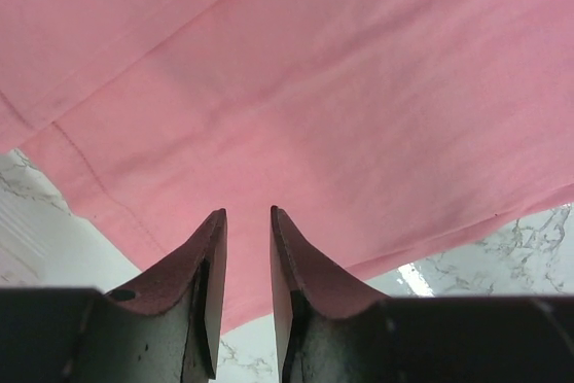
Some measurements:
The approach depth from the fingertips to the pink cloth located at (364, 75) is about 67 mm.
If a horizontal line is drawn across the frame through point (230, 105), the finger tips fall below it.
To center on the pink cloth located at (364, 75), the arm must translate right.
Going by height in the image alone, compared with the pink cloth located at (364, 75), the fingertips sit lower.
